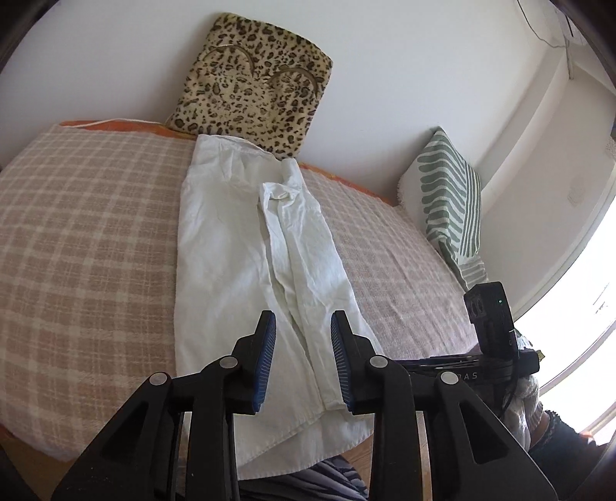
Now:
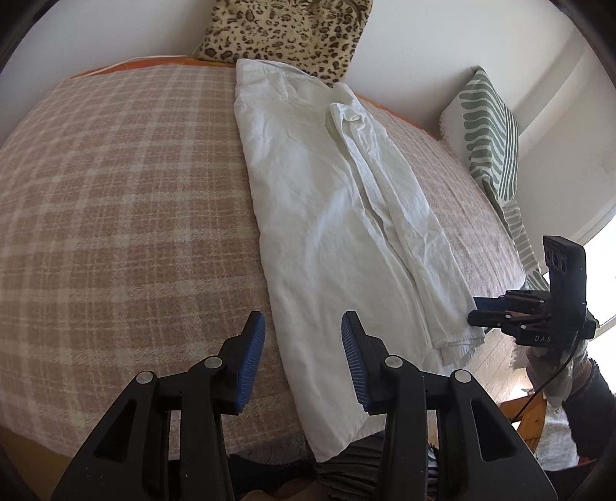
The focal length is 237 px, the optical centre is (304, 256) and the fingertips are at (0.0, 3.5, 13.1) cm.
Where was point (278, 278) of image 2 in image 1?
[182, 338]
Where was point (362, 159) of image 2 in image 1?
[280, 234]
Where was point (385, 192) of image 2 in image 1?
[294, 263]
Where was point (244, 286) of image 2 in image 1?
[160, 341]
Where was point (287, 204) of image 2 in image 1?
[199, 280]
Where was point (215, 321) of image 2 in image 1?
[135, 363]
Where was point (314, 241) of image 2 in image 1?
[215, 312]
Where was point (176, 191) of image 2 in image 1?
[123, 261]
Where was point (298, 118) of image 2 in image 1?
[232, 199]
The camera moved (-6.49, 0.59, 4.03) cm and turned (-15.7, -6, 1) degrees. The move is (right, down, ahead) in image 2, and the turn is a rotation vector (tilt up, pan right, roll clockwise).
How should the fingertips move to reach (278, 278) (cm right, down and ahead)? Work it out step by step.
Match in image 1: (182, 338)
Lens distortion: too large to triangulate
Depth by eye ≈ 15.2 cm
Right of the camera = (x - centre x) · depth / focal length = (278 - 304) · 15.2 / 237 = -1.7 cm
Down from the camera = (y - centre y) · depth / focal length = (278 - 256) · 15.2 / 237 = 1.4 cm
From the fingertips = (right, down, depth) - fingertips = (-1.7, 1.4, 15.2) - (0.0, 3.5, 13.1) = (-1.7, -2.1, 2.1) cm
Would the fingertips close on that exact spot? no
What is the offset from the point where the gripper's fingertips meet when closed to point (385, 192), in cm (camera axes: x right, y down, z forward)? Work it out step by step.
Match in image 1: (294, 263)
Lens distortion: too large to triangulate
Depth by eye ≈ 24.1 cm
Right of the camera ≈ 8.9 cm
Down from the camera ≈ -7.0 cm
From the fingertips = (right, down, depth) - fingertips = (8.9, -7.0, 24.1) - (0.0, 3.5, 13.1) = (8.9, -10.5, 11.0) cm
Would the fingertips close on that exact spot? no
